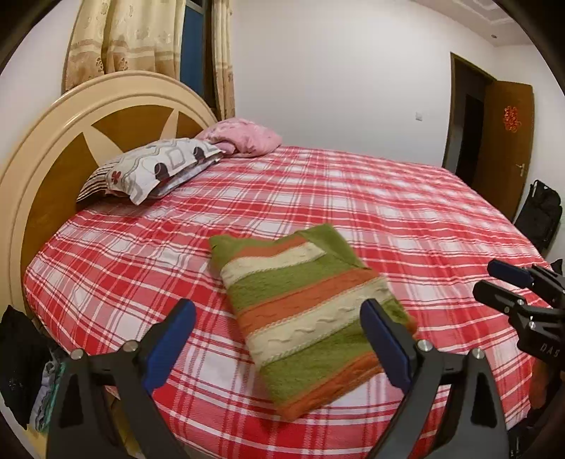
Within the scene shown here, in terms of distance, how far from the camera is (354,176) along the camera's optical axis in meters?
0.846

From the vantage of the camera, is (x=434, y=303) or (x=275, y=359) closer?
(x=275, y=359)

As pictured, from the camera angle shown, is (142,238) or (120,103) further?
(120,103)

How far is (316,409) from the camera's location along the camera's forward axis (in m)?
0.184

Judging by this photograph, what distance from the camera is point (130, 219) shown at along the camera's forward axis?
1.657 feet

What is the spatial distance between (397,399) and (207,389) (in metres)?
0.229

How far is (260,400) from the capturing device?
19.4 cm

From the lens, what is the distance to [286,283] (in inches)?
10.06

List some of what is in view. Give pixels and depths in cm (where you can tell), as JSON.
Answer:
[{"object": "folded knit sweater", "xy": [299, 282], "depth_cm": 25.8}, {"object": "red plaid bed sheet", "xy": [405, 212], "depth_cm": 58.9}, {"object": "round headboard", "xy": [53, 149]}, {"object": "brown door", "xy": [505, 141]}, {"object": "patterned pillow", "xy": [155, 169], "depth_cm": 54.6}, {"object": "black bag", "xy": [540, 212]}]

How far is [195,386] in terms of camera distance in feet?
0.662

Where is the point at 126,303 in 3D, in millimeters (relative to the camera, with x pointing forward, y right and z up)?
(282, -247, -103)

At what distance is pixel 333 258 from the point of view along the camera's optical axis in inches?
11.35

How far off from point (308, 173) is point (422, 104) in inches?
81.56

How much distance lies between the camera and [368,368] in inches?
7.70

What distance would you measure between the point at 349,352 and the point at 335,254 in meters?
0.140

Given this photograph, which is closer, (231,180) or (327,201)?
(327,201)

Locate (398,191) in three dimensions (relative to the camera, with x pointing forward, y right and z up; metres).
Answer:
(0.739, 0.481, 0.196)

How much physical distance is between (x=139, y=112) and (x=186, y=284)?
0.929 metres
